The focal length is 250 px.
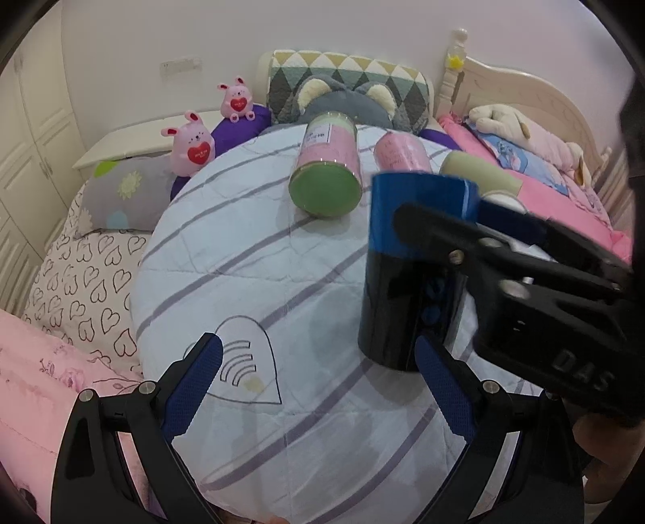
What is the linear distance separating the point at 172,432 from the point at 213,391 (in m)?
0.083

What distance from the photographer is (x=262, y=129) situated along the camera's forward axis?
742 millimetres

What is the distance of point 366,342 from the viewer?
144 millimetres

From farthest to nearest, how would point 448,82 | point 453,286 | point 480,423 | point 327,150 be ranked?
point 448,82 → point 327,150 → point 453,286 → point 480,423

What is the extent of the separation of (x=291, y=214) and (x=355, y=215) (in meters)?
0.063

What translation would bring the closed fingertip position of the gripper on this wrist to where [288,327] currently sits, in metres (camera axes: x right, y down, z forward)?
(-0.020, 0.007, 0.036)

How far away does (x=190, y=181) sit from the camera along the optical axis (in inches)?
10.50

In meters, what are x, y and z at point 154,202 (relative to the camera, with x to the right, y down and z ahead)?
(-0.561, -0.217, 0.700)

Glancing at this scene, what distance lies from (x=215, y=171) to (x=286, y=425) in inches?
10.94

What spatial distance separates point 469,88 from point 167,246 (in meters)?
1.354

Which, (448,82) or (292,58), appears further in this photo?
(448,82)

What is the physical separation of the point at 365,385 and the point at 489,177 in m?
0.257

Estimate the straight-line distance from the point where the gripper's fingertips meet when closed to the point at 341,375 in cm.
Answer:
4.3

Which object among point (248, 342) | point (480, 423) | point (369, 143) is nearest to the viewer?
point (480, 423)

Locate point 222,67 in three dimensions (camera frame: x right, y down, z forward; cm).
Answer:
(-44.8, -93.0, 82.7)

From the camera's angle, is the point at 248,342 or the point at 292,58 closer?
the point at 248,342

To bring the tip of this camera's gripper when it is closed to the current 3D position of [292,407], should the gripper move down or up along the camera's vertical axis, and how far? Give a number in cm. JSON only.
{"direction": "down", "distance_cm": 5.2}

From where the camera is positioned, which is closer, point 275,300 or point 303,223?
point 275,300

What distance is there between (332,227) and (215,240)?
0.107 meters

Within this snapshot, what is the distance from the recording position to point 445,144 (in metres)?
0.743

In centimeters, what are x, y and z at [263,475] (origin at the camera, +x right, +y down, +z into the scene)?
(-3.2, 12.4, 10.5)

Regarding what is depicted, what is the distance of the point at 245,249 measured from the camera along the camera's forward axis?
203mm

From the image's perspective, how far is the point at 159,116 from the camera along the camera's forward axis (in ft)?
3.251

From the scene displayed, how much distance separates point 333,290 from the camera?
0.187 metres

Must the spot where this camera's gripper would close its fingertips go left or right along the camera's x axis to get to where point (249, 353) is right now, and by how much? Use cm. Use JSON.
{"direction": "left", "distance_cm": 4.4}

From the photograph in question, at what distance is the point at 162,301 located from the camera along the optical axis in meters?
0.166

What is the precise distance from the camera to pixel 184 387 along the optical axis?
72mm
